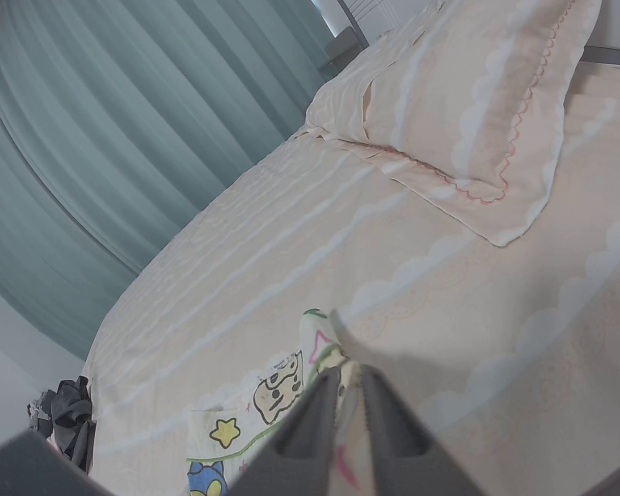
(1) Camera distance of the point at column 314, row 77?
A: 3.121 m
B: 1.056 m
C: 1.516 m
D: 2.175 m
Solution: B
(2) what is distance of the point at column 516, row 215 to the camera
A: 0.106 m
B: 0.365 m
C: 0.196 m
Solution: A
(3) Give me the direct distance from the point at column 520, row 255 to the point at column 505, row 91.
A: 0.253 m
B: 0.061 m
C: 0.124 m
Solution: C
(4) From this vantage point, how far off is the point at column 186, row 77?
A: 0.550 m
B: 0.903 m
Solution: B
(5) Next, the distance between the point at column 516, row 215 and the point at column 314, row 77.
A: 0.833 m
B: 1.299 m
C: 3.156 m
D: 2.025 m
Solution: B
(6) Distance of the point at column 186, row 77 relative to the point at column 216, row 406?
A: 2.675 m
B: 1.304 m
Solution: B
(7) Which sits closer to the camera, the point at column 216, row 406 or the point at column 520, row 255, in this frame?
A: the point at column 216, row 406
B: the point at column 520, row 255
Solution: B
